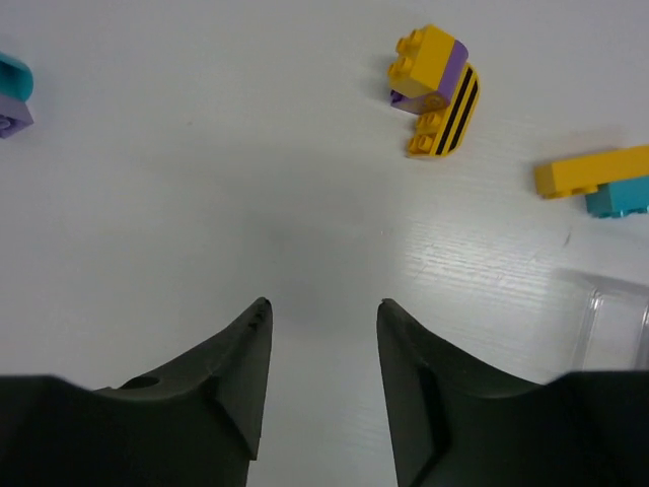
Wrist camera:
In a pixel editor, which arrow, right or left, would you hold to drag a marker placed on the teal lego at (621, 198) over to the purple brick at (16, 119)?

Left

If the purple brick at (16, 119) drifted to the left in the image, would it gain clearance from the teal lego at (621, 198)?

Yes

